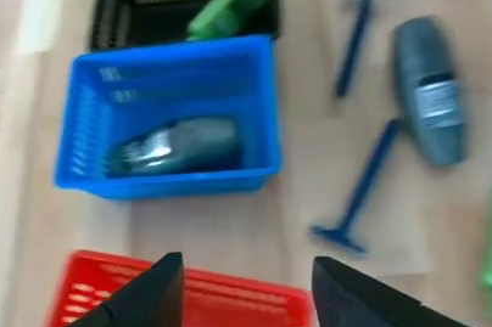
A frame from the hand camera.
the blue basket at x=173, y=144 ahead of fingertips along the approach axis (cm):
18.7
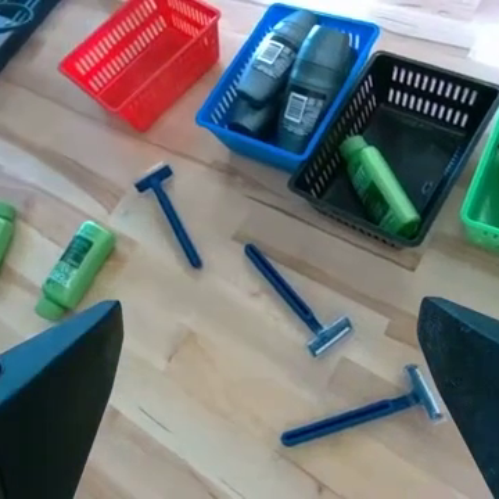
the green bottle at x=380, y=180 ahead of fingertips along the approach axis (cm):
26.0
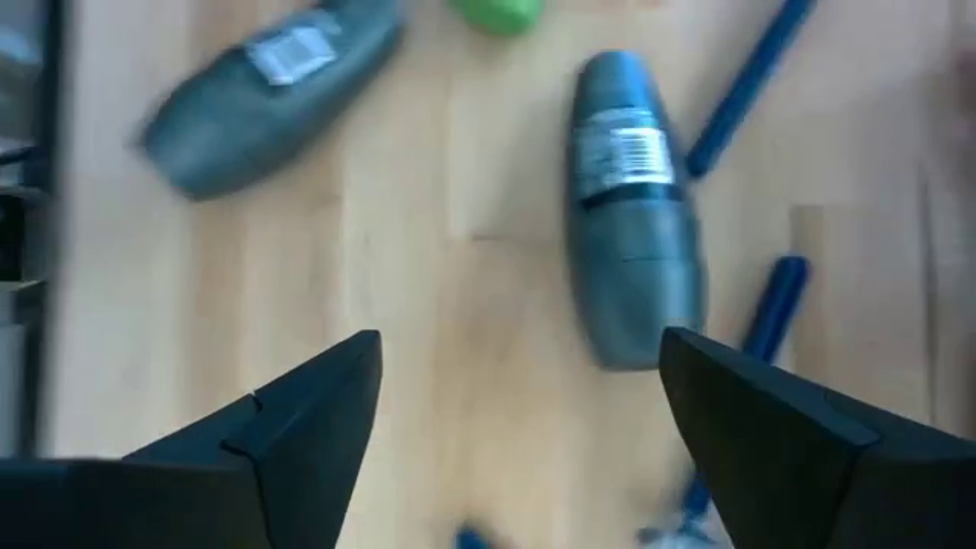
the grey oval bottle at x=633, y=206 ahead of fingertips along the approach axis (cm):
5.6
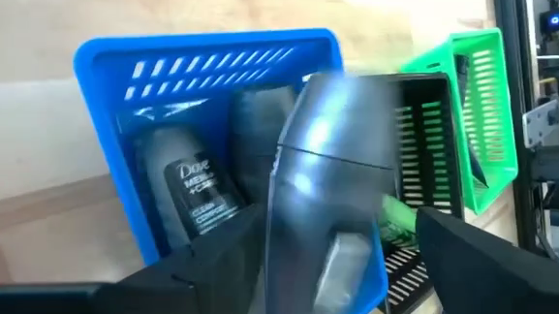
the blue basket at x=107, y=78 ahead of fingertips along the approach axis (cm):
1.4
